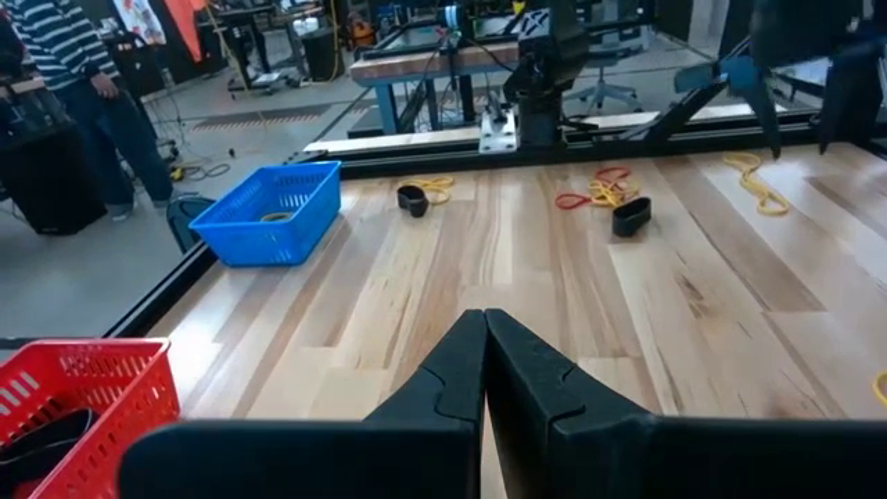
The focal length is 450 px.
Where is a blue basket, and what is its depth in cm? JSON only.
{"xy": [294, 189], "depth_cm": 56.1}
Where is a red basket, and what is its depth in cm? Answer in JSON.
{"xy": [103, 374], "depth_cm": 30.3}
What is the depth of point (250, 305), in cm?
40.9
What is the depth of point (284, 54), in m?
5.707
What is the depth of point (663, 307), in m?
0.336
